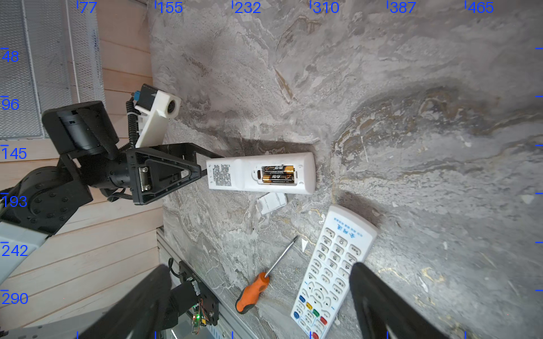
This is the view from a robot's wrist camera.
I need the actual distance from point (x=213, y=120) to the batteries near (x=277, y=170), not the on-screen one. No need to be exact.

I'd say 20 cm.

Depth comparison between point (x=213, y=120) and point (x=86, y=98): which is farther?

Point (x=86, y=98) is farther.

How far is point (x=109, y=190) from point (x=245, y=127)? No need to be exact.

Close to 23 cm.

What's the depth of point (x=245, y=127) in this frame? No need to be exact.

Around 32 cm.

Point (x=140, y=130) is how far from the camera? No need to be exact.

I'd estimate 27 cm.

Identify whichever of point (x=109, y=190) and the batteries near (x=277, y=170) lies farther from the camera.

I think point (x=109, y=190).

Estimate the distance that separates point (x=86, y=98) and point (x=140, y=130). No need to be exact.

Straight line: 34 cm.

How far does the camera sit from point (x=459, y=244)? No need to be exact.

Somewhere near 16 cm.

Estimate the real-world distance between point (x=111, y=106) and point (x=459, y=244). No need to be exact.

Around 79 cm.

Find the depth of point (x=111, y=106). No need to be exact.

It's about 58 cm away.

